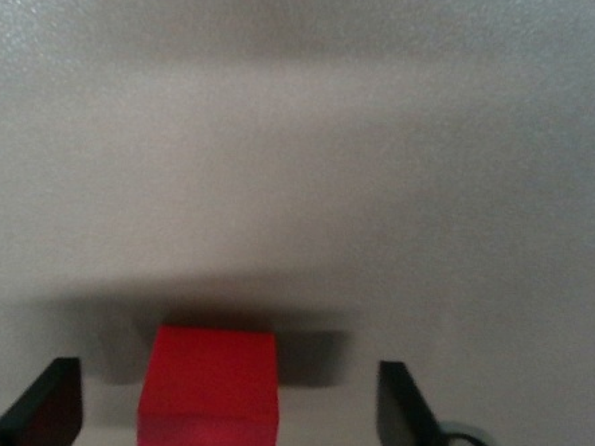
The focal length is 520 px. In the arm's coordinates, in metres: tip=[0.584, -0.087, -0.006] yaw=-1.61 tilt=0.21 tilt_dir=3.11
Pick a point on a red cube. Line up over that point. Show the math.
Red cube: at (207, 434)
Where the gripper would land: (229, 394)
Offset right in the image ~ -0.003 m
Offset up in the image ~ 0.015 m (as if seen from straight overhead; perspective puts the point's pixel below the landing spot)
Image right, in the arm's axes = (cos(yaw), sin(yaw)) = (cos(-1.61), sin(-1.61)) = (-0.039, -0.999)
Image up, in the arm's axes = (-sin(yaw), cos(yaw)) = (0.999, -0.039)
Move = offset right * image right + offset up * image up = -0.003 * (-0.039, -0.999) + 0.015 * (0.999, -0.039) = (0.015, 0.002) m
Goal = tip + move = (0.584, -0.087) + (0.015, 0.002) = (0.599, -0.085) m
Distance to move = sqrt(0.015**2 + 0.002**2) = 0.015 m
Lined up before moving (within 0.02 m)? 0.015 < 0.02, so yes
